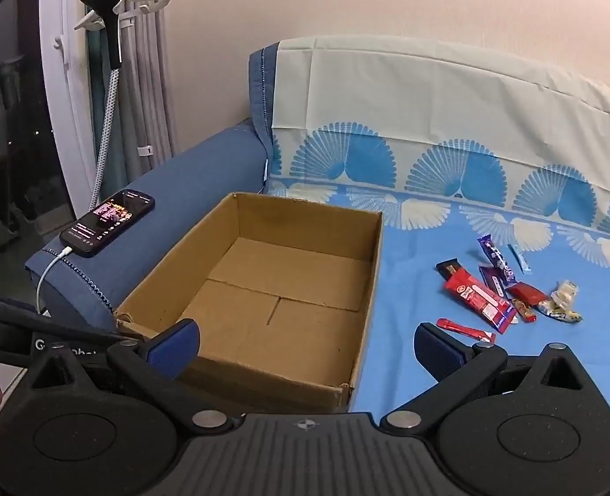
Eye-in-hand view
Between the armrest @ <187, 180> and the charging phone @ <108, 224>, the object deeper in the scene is the armrest.
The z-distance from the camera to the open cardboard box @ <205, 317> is 19.1 inches.
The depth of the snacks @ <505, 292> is 21.5 inches.
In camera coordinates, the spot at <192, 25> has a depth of 35.9 inches.
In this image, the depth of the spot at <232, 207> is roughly 23.9 inches.
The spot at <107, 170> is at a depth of 35.5 inches.
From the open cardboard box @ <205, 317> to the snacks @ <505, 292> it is 21.3 inches.
